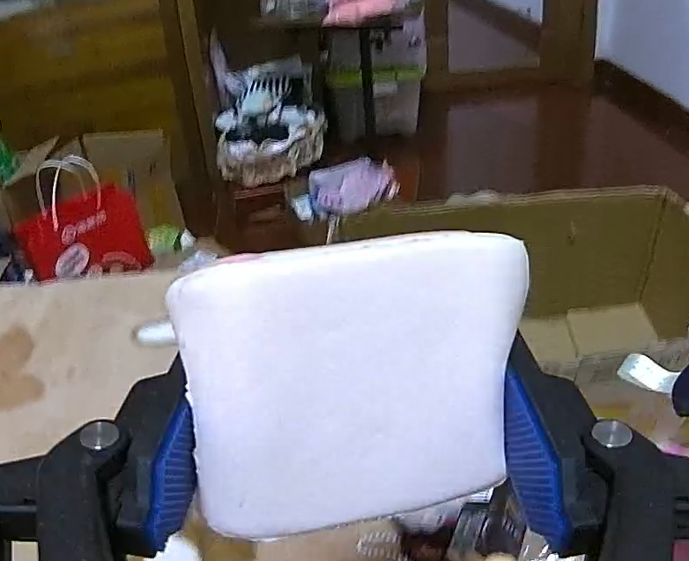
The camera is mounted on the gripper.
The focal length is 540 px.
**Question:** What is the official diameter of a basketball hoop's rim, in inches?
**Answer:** 18 inches

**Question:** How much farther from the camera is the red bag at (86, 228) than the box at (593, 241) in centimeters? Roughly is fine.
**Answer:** I'd say 54cm.

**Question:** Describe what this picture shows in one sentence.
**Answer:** A gripper with blue-padded jaws holds a flat white object up in a cluttered room with boxes, bags and a dark reddish-brown floor.

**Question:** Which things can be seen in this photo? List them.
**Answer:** Gripper jaws, white slab-like object, cardboard boxes, carrier bag, basket-like container, storage bin, tabletop

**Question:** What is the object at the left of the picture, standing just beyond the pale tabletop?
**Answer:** A red bag with white handles

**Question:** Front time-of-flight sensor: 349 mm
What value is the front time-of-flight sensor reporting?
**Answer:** 349 mm

